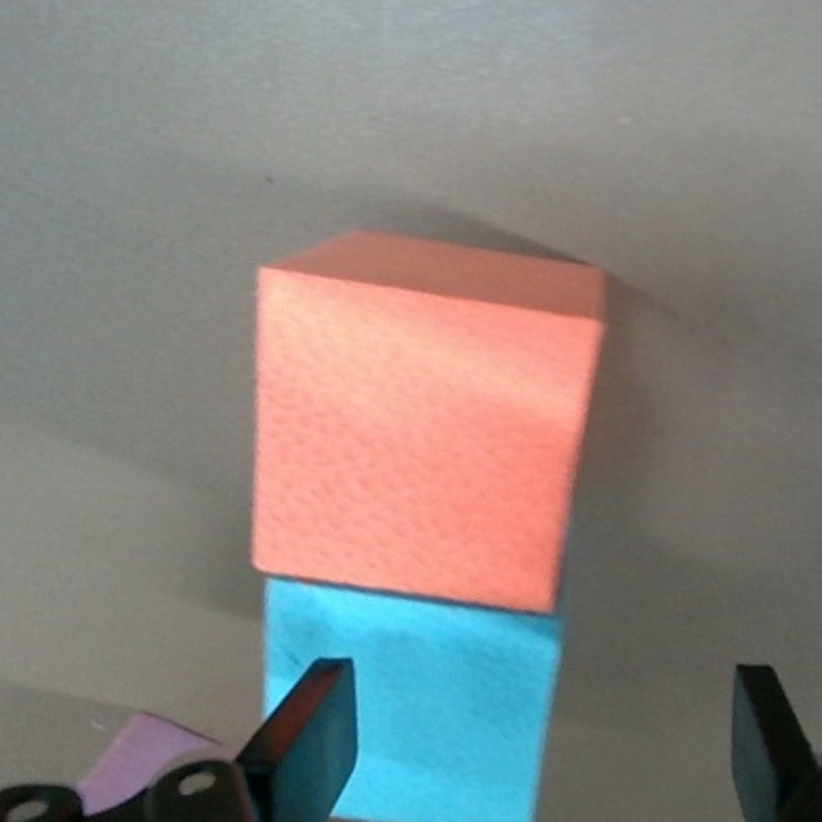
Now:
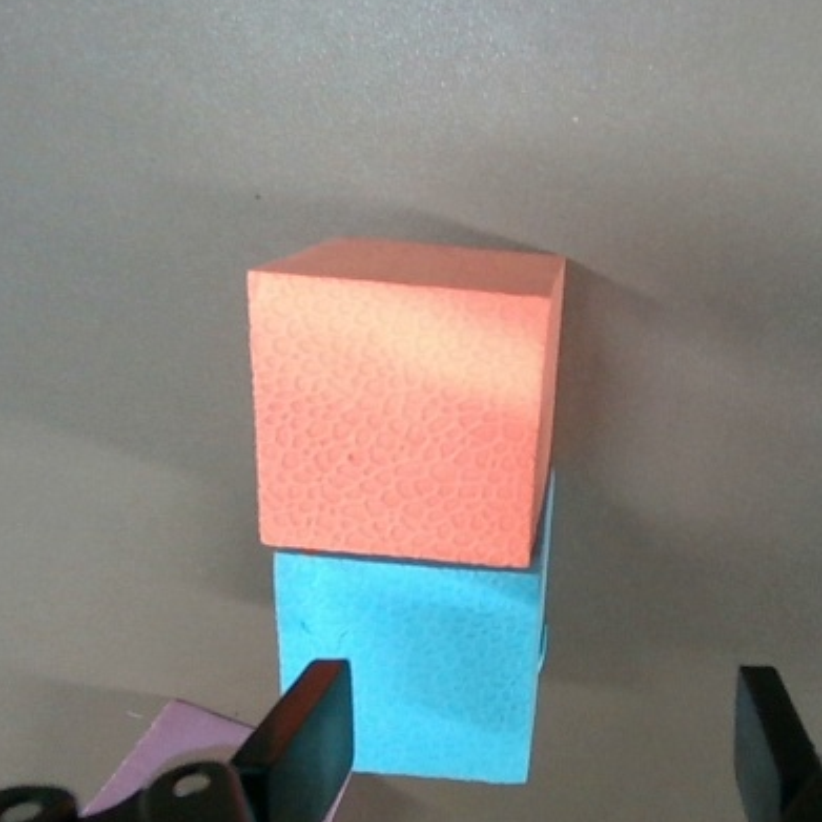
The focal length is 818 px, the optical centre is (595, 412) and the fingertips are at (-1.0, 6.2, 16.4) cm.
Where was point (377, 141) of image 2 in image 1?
[405, 128]
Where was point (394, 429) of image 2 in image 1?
[412, 454]
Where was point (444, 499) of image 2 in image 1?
[463, 533]
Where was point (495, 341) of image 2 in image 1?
[530, 363]
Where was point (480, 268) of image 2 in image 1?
[514, 277]
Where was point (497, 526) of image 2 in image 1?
[518, 565]
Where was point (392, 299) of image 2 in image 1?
[419, 309]
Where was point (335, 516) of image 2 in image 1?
[340, 544]
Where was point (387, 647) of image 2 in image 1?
[385, 687]
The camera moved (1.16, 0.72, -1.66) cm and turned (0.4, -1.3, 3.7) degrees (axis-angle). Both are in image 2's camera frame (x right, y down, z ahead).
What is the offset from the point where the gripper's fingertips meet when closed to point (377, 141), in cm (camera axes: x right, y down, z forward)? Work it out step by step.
In image 1: (405, 128)
Lens distortion: small
Without the rotation = (405, 128) rotated by (-0.4, 1.3, -3.7) degrees = (407, 148)
Disparity in x = 407 - 377 = 30 px
Pixels from centre = 407 - 595 = -188 px
Depth = (focal length * move right - pixels from centre * move ahead) / disparity = (818 * 1.16 - (-188) * (-1.66)) / 30 = (948.88 - 312.08) / 30 = 636.8 / 30 = 21.2 cm
Right of the camera = (x - centre x) * depth / focal length = (377 - 595) * 21.2 / 818 = -5.6 cm
Down from the camera = (y - centre y) * depth / focal length = (141 - 412) * 21.2 / 818 = -7.0 cm
From the fingertips = (right, down, depth) - fingertips = (-5.6, -7.0, 21.2) - (-1.0, 6.2, 16.4) = (-4.6, -13.2, 4.8) cm
Between the fingers? no
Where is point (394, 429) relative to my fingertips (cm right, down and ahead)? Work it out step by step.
In image 1: (412, 454)
Lens distortion: small
Without the rotation = (412, 454) rotated by (-0.4, 1.3, -3.7) degrees = (435, 471)
Disparity in y = 471 - 429 = 42 px
Pixels from centre = 471 - 412 = 59 px
Depth = (focal length * move down - pixels from centre * move ahead) / disparity = (818 * 0.72 - 59 * (-1.66)) / 42 = (588.96 - (-97.94)) / 42 = 686.9 / 42 = 16.4 cm
Right of the camera = (x - centre x) * depth / focal length = (394 - 595) * 16.4 / 818 = -4.0 cm
Down from the camera = (y - centre y) * depth / focal length = (429 - 412) * 16.4 / 818 = 0.3 cm
From the fingertips = (right, down, depth) - fingertips = (-4.0, 0.3, 16.4) - (-1.0, 6.2, 16.4) = (-3.0, -5.9, 0.0) cm
Between the fingers? no
